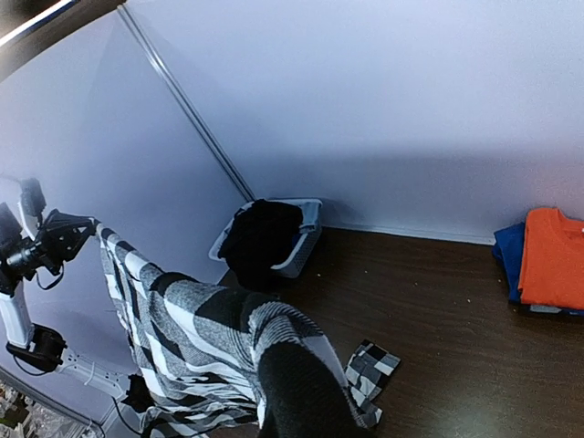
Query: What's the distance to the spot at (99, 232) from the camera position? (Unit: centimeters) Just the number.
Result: 38.3
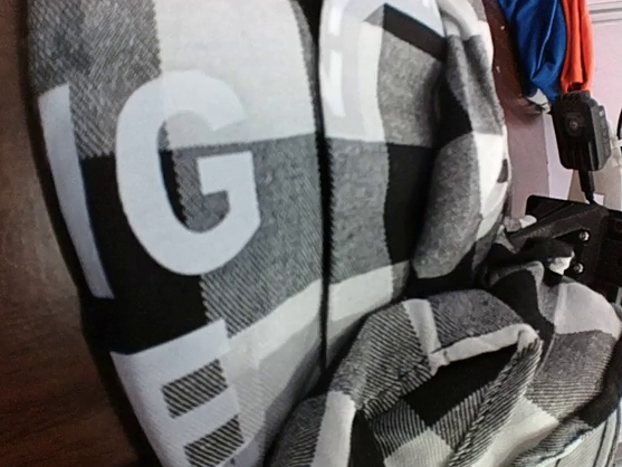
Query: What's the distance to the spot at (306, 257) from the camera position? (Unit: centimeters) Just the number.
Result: 8.4
